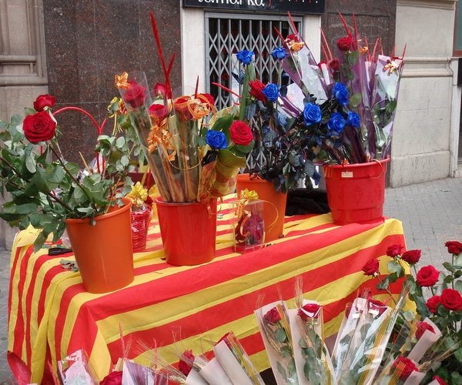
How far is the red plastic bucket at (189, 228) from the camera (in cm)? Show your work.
Opposite edges: (186, 202), (186, 265)
True span ≈ 23.7 cm
Span in the image = 265 − 202 = 63 px
Focal length ≈ 560 px
Distance = focal length × true span / span in the image = 560 × 23.7 / 63 = 210.7 cm
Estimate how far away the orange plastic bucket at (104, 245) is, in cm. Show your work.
Opposite edges: (123, 198), (123, 287)
True span ≈ 30.0 cm
Span in the image = 287 − 198 = 89 px
Distance = focal length × true span / span in the image = 560 × 30.0 / 89 = 188.8 cm
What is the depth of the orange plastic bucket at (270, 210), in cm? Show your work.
Opposite edges: (239, 173), (278, 239)
True span ≈ 33.7 cm
Span in the image = √((278 − 239)² + (239 − 173)²) = 77 px
Distance = focal length × true span / span in the image = 560 × 33.7 / 77 = 245.1 cm
